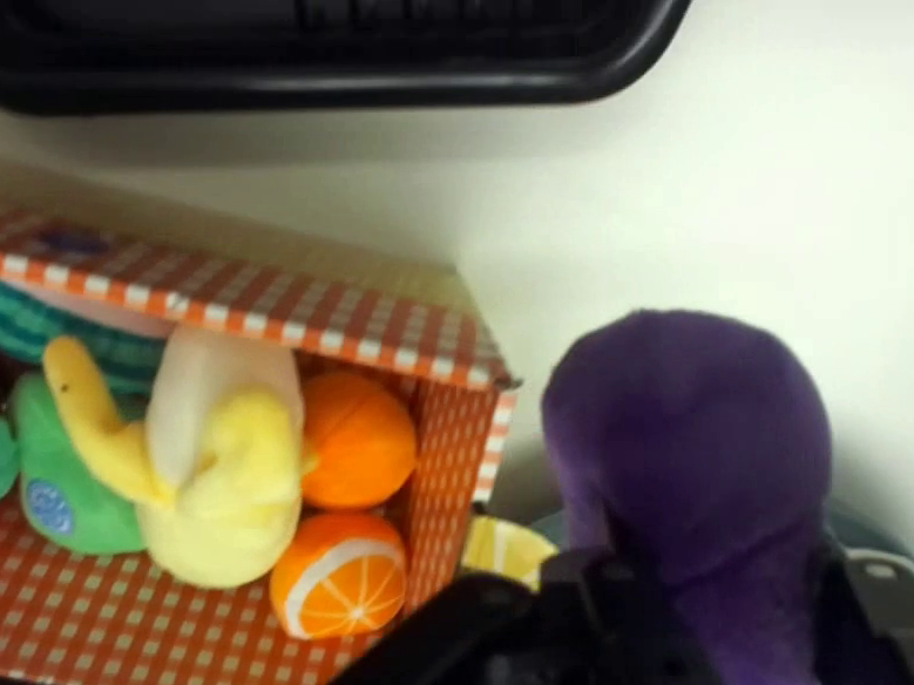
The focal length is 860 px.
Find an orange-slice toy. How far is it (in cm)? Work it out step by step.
Position in the image: (339, 576)
Endpoints: (269, 582), (406, 566)
Size in pixels = sqrt((406 - 269)^2 + (582 - 566)^2) = 138 px
True size: about 5.1 cm
Distance = focal length * true size / size in pixels = 860 * 5.1 / 138 = 31.8 cm
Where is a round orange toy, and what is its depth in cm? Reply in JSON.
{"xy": [360, 441], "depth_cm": 32.6}
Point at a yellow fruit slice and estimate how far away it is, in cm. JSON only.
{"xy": [507, 549], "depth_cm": 27.2}
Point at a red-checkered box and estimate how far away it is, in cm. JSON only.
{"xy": [168, 645], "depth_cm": 34.5}
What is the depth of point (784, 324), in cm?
34.5
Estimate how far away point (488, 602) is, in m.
0.12
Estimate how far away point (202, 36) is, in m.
0.29
